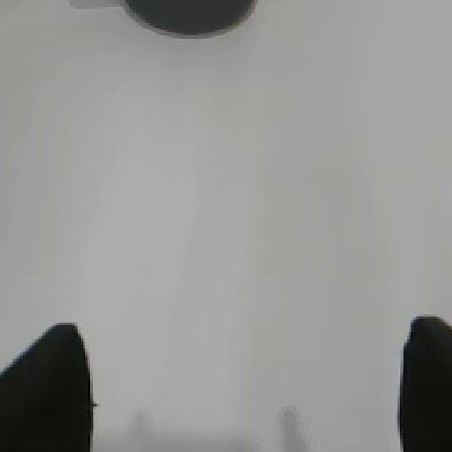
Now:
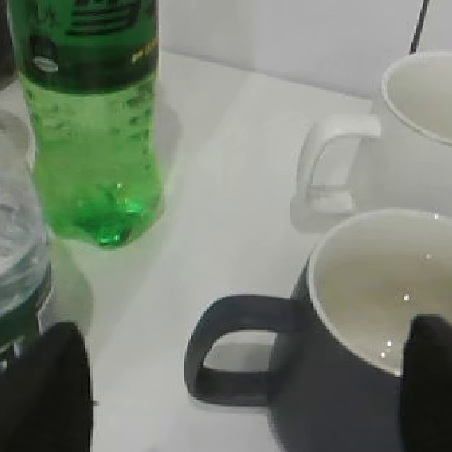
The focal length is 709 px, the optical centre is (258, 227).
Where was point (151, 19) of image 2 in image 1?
out of view
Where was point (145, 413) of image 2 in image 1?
[43, 13]
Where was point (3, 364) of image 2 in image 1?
out of view
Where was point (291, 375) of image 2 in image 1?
out of view
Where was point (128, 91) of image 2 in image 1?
out of view
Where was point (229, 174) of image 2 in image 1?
out of view
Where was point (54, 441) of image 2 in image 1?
on the gripper
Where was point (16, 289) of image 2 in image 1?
out of view
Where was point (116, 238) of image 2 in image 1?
out of view
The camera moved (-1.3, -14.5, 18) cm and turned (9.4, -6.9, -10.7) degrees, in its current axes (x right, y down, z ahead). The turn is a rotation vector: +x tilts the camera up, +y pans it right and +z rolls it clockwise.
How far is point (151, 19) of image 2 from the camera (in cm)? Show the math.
In image 1: out of view, so can't triangulate
Depth by eye ≈ 28.3 cm
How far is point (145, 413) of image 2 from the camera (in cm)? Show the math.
In image 1: (43, 13)
Lens distortion: small
Corrected for the turn = (43, 13) rotated by (-9.4, 6.9, 10.7) degrees = (169, 112)
Parallax in y = 112 − 413 = -301 px
Pixels from centre = 112 − 227 = -115 px
Depth = (focal length × move down − pixels from centre × move ahead) / parallax = (709 × (-14.5) − (-115) × 18) / (-301) = (-10280.5 − (-2070)) / (-301) = -8210.5 / (-301) = 27.3 cm
